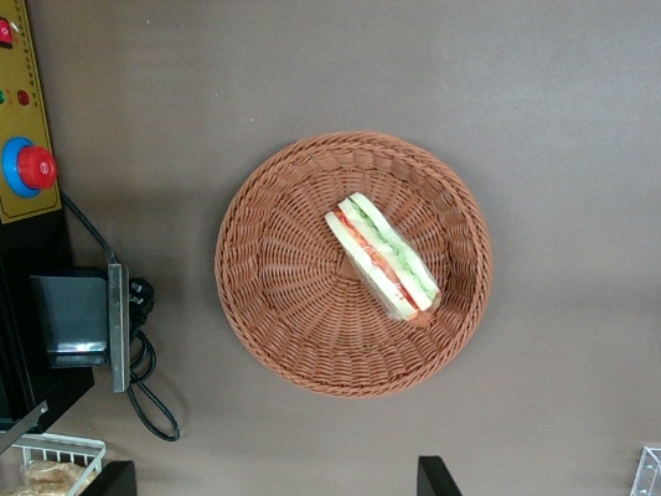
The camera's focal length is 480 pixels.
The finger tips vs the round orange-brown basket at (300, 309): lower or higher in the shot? Lower.
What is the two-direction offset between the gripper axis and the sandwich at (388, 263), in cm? Right: 6.0 cm, up: 4.0 cm.
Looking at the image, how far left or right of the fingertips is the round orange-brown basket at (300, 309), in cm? Left: 3.3 cm.
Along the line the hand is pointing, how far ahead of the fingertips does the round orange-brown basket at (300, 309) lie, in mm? 407 mm.
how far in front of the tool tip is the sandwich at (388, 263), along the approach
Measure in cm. 31.2 cm.
